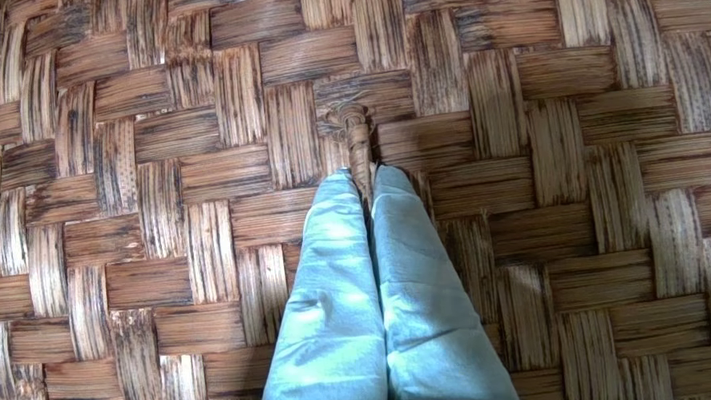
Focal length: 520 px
**Question:** Checking: how far is the thin loop handle located at x=355, y=132 from my camera right now in centimeters? Roughly is fine.
**Answer:** Looking through the camera, the thin loop handle located at x=355, y=132 is about 14 centimetres away.

**Question:** Estimate the camera's range to point x=165, y=50. Use centimeters. Roughly is fine.
**Answer:** Point x=165, y=50 is at a depth of 14 centimetres.

**Question:** Could you estimate how far point x=549, y=32 is from the camera in centimeters? Roughly is fine.
**Answer:** Point x=549, y=32 appears at a camera distance of 13 centimetres.

**Question:** Distance of point x=183, y=17 from the lens in centimeters? Roughly is fine.
**Answer:** Relative to the camera, point x=183, y=17 sits at a depth of 14 centimetres.

**Question:** In this image, is point x=604, y=158 over 20 centimetres away from the camera? Write 1 for yes and 0 for no.
**Answer:** 0

